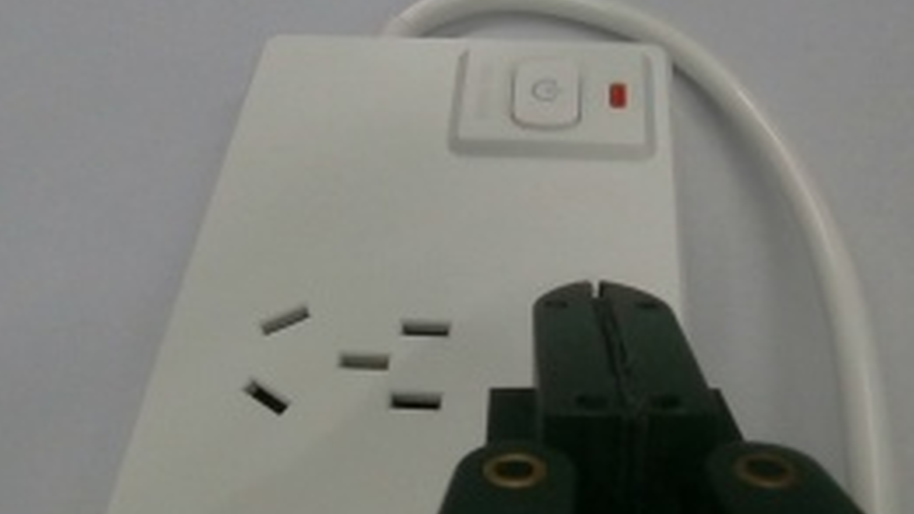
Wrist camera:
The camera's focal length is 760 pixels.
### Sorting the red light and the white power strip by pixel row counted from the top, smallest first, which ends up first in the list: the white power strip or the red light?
The red light

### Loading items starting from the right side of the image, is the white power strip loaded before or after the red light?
After

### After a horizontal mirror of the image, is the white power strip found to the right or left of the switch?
Right

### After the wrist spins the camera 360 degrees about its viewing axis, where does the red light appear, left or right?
Right

